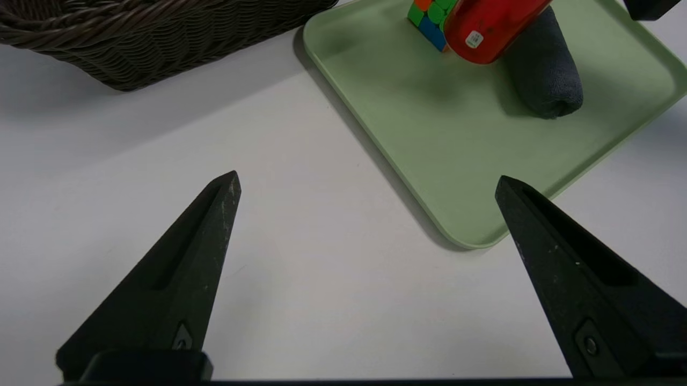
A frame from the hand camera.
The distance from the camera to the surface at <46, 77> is 288 mm.
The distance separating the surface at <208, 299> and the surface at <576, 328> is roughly 93 mm.
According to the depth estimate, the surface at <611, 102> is 367 mm from the camera.
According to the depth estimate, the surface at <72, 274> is 237 mm from the camera.
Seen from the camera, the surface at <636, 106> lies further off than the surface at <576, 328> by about 290 mm.
